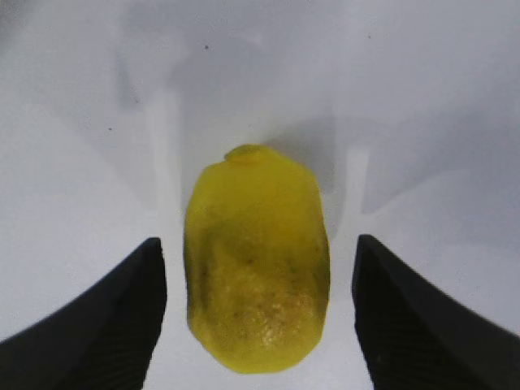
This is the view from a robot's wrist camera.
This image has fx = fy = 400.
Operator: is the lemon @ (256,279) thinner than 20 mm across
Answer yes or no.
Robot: No
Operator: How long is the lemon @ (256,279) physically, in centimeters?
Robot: 6.1 cm
